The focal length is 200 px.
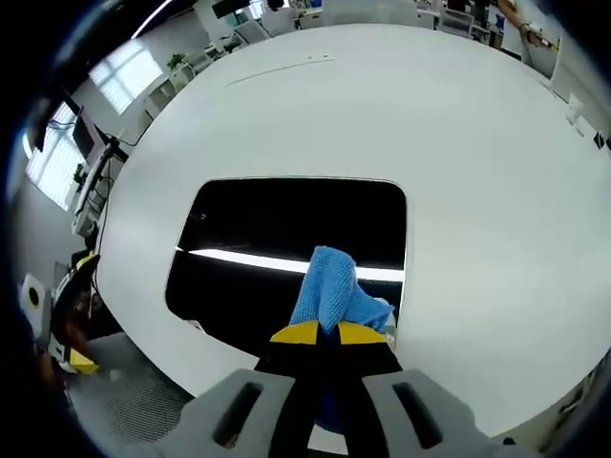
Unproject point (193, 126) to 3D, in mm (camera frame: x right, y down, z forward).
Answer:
(-261, -225, 325)

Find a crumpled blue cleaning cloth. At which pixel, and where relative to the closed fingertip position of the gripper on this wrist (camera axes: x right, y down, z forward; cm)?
[329, 291], offset (-0.4, -2.2, -1.8)

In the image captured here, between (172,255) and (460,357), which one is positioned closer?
(460,357)

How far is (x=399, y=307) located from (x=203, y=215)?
0.685 feet

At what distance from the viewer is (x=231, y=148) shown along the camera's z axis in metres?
0.246

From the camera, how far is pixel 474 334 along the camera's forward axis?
104 mm

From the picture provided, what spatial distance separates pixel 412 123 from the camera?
0.193 m

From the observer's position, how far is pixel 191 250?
7.23 inches

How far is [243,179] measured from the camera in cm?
20.2

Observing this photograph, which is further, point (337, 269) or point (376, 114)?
point (376, 114)

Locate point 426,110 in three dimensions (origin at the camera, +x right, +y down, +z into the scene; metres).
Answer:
(0.145, -0.161, 0.200)

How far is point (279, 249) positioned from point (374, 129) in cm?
16.6

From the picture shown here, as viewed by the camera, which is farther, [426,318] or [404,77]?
[404,77]

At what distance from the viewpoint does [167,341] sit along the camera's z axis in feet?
0.509

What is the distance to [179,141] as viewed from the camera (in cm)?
31.6

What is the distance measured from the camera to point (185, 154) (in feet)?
0.923

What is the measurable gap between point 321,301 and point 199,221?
0.166 m

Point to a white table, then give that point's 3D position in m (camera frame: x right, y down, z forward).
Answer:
(458,143), at (0.162, -0.101, 0.169)
